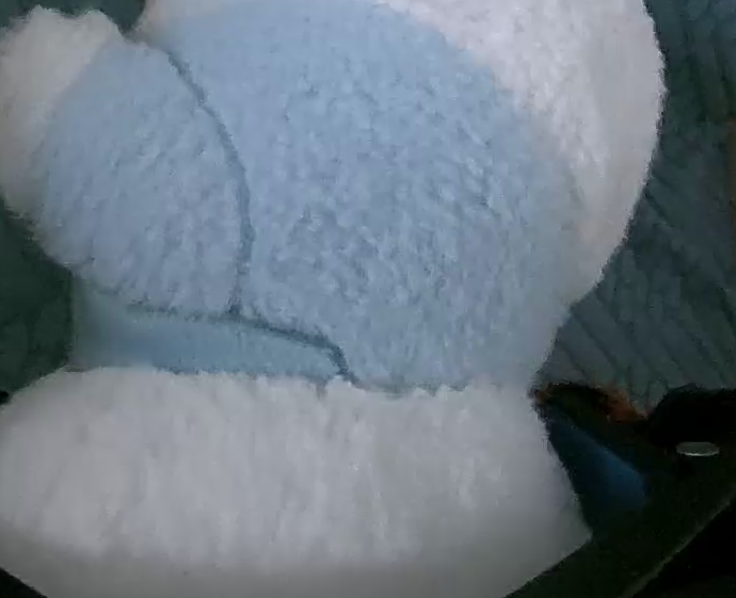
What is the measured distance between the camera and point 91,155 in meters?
0.099

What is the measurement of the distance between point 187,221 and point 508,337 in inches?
1.84

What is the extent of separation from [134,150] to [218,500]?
0.045 m

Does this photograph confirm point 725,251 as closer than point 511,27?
No

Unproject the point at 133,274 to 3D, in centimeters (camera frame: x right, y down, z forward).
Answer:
(-3.0, -0.3, 10.0)

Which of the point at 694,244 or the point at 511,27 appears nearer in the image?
the point at 511,27

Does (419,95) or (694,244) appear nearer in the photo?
(419,95)

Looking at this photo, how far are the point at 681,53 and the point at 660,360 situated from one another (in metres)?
0.131

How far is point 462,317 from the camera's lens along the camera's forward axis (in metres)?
0.107

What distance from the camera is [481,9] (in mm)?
107

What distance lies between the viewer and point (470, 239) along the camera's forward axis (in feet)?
0.347

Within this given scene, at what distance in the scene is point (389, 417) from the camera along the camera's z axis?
0.104 meters

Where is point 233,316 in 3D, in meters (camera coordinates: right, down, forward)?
(-0.017, 0.002, 0.101)

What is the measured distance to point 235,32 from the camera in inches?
4.04

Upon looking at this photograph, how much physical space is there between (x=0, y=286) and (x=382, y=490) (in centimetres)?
13.1

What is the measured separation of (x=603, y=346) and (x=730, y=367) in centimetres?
7.0

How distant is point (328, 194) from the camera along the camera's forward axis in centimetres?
10.0

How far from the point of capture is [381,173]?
0.333 ft

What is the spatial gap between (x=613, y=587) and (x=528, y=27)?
7.6 cm

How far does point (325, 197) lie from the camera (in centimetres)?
10.0

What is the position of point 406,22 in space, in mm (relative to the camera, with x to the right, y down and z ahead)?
(6, -37, 104)
